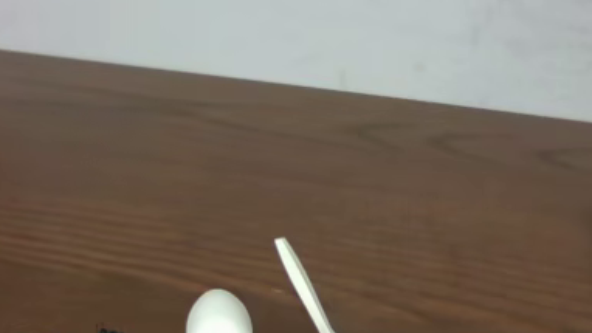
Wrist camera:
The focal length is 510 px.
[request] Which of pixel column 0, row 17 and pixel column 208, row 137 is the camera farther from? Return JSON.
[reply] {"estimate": "pixel column 0, row 17"}
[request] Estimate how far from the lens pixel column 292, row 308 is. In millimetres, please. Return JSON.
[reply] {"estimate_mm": 319}
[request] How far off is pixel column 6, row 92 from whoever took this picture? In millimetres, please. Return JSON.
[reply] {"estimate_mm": 576}
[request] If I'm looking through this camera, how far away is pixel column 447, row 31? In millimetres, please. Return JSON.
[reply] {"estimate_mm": 554}
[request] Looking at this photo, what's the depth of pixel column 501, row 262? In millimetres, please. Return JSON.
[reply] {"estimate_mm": 359}
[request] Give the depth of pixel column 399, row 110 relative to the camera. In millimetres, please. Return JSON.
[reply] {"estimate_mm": 574}
